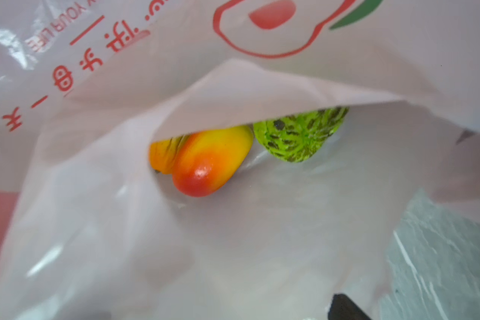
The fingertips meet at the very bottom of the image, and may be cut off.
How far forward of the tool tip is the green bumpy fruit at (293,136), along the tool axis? About 9.4cm
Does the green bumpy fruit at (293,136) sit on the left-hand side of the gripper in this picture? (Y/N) N
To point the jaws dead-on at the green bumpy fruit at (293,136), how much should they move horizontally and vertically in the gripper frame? Right 4.4cm; up 2.9cm
